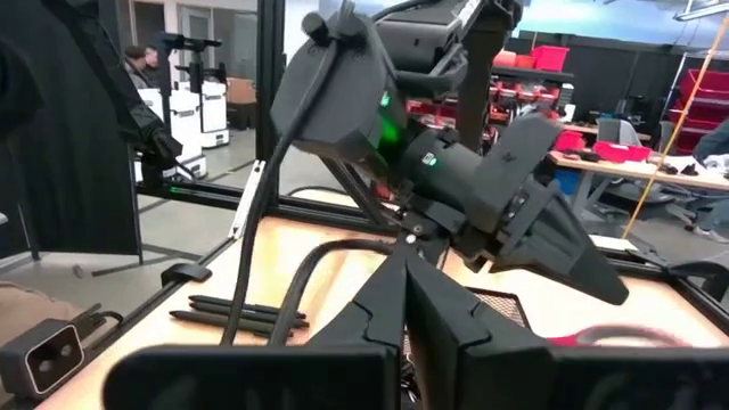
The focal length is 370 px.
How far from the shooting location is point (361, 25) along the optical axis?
0.192 meters

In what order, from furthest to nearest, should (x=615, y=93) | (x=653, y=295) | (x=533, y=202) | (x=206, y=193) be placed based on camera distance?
(x=615, y=93) → (x=206, y=193) → (x=653, y=295) → (x=533, y=202)

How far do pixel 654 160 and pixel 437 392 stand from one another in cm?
266.3

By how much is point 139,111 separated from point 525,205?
2.179 ft

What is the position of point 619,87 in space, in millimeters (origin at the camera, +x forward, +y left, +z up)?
(3856, -2679, 1278)

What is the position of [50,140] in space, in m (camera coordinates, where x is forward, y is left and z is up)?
(1.715, 1.491, 0.316)

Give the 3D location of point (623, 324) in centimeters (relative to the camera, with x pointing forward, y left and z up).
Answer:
(48.8, -34.5, -15.6)

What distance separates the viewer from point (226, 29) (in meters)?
3.968

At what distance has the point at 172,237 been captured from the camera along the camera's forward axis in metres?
2.234

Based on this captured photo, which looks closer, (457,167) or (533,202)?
(533,202)

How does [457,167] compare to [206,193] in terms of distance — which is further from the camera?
[206,193]

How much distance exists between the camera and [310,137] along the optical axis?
193mm

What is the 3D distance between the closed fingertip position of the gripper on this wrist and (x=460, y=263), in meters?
0.520

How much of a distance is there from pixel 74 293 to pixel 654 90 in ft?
16.709

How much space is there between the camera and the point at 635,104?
3814 millimetres

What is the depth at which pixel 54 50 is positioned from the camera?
1.596 meters

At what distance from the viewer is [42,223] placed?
1838 mm

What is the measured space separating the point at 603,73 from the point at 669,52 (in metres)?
0.620

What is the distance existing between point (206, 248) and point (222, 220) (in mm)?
436

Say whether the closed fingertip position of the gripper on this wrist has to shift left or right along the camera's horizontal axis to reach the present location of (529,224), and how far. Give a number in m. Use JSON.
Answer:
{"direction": "right", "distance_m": 0.083}

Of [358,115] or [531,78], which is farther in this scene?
[531,78]

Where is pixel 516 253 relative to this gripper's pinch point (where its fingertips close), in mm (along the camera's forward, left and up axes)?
(107, -78, -9)

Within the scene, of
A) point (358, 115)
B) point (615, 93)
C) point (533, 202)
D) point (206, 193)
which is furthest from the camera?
point (615, 93)

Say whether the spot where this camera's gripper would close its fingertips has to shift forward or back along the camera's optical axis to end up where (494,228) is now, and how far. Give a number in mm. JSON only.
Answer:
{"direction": "forward", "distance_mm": 107}

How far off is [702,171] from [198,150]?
3699 millimetres

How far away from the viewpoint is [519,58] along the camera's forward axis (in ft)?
6.798

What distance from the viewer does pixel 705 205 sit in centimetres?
317.9
